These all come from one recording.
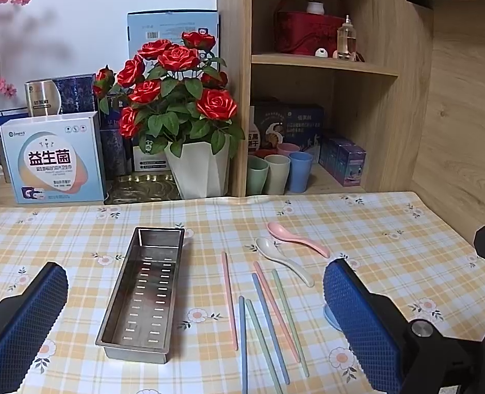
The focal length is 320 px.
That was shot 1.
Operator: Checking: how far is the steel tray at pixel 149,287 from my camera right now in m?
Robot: approx. 0.503 m
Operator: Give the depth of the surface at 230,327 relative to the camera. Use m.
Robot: approx. 0.446 m
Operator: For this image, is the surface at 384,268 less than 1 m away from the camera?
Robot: yes
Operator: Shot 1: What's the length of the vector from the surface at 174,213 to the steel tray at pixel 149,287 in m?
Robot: approx. 0.245 m
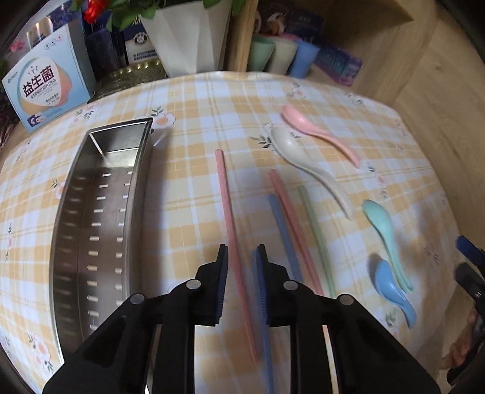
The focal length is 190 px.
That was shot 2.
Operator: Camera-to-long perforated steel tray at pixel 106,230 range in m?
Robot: approx. 0.155 m
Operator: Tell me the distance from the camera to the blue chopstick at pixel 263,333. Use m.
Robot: approx. 0.133 m
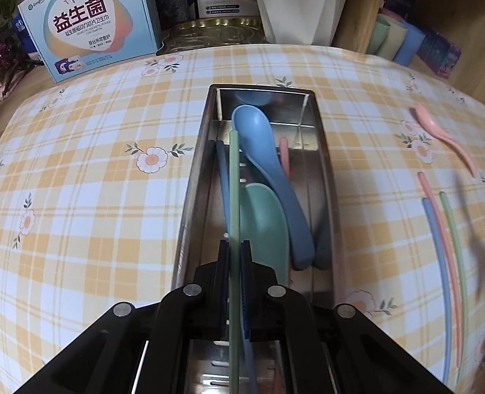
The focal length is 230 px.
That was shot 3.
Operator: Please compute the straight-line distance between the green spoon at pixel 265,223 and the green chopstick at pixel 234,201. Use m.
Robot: approx. 0.029 m
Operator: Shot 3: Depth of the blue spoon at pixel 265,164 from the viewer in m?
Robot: approx. 0.179 m
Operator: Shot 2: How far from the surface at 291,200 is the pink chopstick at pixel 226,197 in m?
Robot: approx. 0.070 m
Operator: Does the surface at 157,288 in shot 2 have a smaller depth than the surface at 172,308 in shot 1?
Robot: yes
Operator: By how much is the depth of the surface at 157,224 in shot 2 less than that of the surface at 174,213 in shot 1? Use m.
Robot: 0.553 m
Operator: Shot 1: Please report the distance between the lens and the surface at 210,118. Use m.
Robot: approx. 0.606 m
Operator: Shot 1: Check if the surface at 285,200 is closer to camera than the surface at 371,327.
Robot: no
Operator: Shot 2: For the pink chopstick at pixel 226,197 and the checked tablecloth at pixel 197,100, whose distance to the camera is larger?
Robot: the checked tablecloth
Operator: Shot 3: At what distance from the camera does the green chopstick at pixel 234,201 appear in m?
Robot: approx. 0.133 m
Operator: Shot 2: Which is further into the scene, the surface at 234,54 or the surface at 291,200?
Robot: the surface at 234,54
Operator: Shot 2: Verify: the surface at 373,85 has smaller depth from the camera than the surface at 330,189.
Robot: no
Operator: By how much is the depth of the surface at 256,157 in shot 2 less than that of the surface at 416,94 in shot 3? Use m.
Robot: 0.052 m
